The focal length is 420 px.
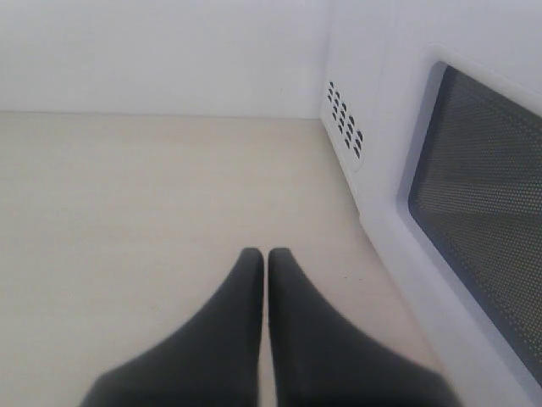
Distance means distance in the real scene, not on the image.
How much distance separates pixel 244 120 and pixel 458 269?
18.11 inches

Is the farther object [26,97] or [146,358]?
[26,97]

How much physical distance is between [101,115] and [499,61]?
1.943 feet

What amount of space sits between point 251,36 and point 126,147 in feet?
0.786

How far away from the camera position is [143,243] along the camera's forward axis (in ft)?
1.353

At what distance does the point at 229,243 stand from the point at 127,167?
7.87 inches

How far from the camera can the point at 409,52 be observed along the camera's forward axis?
324 millimetres

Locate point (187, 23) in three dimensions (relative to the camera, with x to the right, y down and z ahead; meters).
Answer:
(-0.116, -0.229, 0.595)

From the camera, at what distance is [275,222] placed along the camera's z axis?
0.452 metres

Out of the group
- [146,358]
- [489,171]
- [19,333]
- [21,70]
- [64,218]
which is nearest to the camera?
[146,358]

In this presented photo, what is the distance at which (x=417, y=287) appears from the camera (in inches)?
12.78

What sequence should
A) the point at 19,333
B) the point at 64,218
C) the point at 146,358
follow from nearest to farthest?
1. the point at 146,358
2. the point at 19,333
3. the point at 64,218

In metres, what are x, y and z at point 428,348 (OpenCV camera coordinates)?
(0.124, 0.126, 0.326)

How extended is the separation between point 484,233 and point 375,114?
174mm

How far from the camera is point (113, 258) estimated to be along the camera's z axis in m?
0.394

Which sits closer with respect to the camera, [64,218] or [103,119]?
[64,218]

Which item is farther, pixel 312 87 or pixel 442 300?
pixel 312 87

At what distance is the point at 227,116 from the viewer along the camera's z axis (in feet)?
2.231

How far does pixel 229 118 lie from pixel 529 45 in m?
0.521

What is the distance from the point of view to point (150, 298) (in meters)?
0.354

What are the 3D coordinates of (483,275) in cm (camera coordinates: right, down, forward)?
(13.1, 5.5, 25.6)

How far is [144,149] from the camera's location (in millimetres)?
579

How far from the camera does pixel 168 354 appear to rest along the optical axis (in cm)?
6.4
